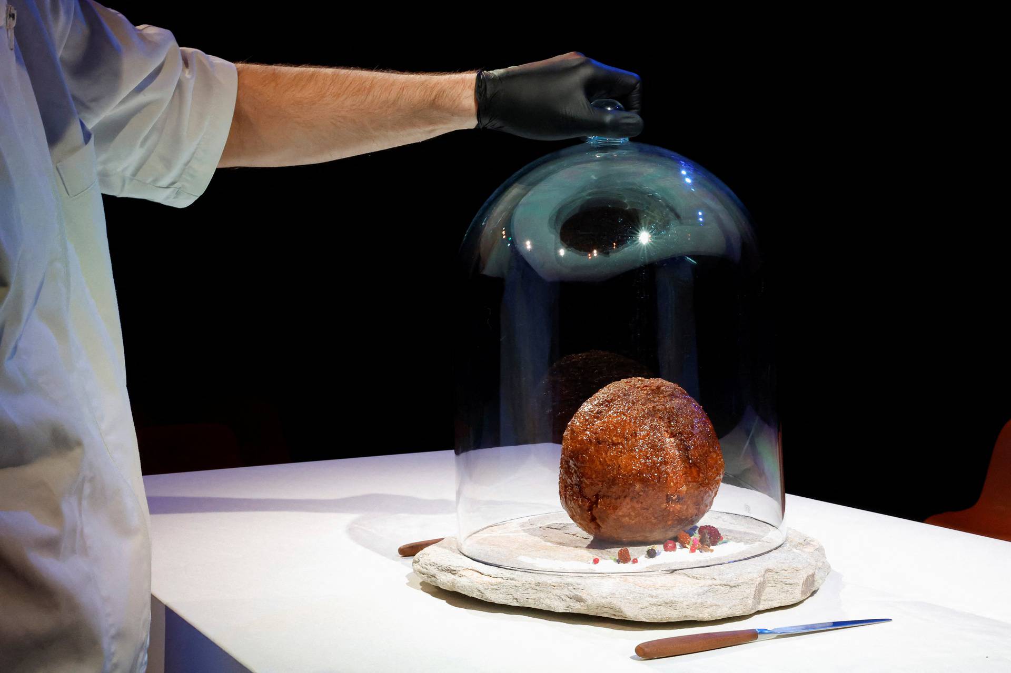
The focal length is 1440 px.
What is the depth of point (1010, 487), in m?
1.793
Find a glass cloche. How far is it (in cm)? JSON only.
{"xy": [606, 323], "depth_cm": 140.3}
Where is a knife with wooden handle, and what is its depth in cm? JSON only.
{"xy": [734, 638], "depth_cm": 109.3}
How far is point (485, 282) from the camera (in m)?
1.445
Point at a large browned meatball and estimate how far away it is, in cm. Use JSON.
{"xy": [639, 463], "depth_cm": 125.2}
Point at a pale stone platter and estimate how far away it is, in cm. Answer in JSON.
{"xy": [638, 589], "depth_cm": 115.5}
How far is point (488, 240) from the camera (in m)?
1.451
